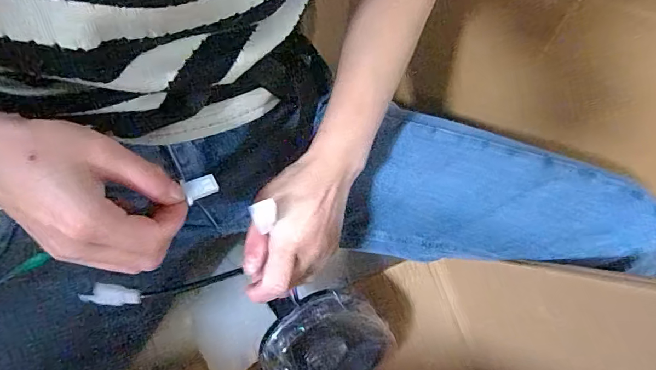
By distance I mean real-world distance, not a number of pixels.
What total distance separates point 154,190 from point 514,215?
0.282m

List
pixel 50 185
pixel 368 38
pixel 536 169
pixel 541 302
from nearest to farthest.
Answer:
pixel 50 185, pixel 368 38, pixel 536 169, pixel 541 302

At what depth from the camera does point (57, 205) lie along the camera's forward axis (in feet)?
0.623

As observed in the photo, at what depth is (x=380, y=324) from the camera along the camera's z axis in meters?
0.400

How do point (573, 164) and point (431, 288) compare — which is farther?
point (431, 288)

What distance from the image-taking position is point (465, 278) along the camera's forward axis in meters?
0.441

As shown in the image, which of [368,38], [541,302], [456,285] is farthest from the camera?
[456,285]

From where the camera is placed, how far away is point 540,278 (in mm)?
378

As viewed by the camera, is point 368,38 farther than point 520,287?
No

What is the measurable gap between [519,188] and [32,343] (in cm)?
41.0

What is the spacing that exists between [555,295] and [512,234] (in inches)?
3.07

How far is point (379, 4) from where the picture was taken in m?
0.306

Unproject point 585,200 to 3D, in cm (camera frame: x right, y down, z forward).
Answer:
(20.9, 1.3, 34.1)

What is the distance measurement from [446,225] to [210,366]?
255 mm

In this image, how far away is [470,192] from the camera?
360 millimetres

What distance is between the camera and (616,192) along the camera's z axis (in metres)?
0.337

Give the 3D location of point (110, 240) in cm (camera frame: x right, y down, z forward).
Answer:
(-10.6, 2.7, 19.8)

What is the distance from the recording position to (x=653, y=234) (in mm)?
322

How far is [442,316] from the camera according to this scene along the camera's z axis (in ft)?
1.555

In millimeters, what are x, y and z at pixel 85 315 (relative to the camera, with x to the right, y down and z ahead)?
(-206, 111, 344)

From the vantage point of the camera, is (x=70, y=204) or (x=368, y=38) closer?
(x=70, y=204)

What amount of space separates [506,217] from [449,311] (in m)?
0.163

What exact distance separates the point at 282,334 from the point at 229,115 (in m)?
0.195
